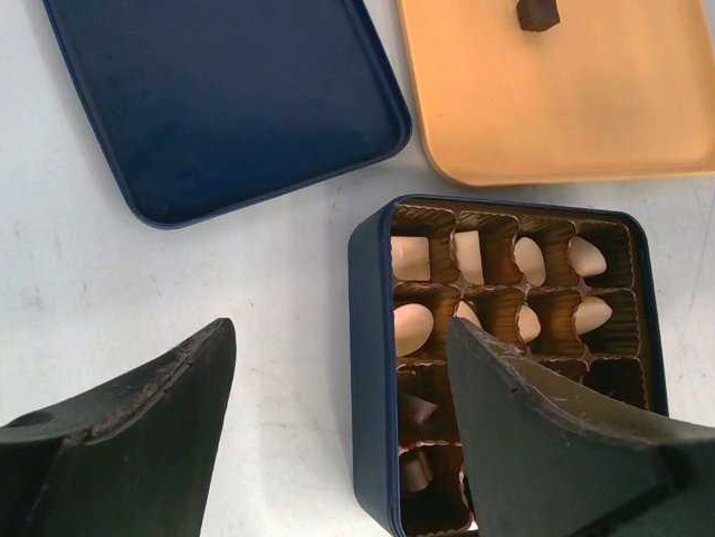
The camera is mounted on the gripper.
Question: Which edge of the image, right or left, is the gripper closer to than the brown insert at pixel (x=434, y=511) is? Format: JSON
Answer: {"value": "left"}

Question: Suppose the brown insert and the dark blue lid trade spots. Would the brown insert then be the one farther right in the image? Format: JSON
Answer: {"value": "no"}

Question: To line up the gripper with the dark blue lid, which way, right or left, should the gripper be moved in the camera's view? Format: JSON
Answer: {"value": "left"}

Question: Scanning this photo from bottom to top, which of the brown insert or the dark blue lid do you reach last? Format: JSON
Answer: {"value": "the dark blue lid"}

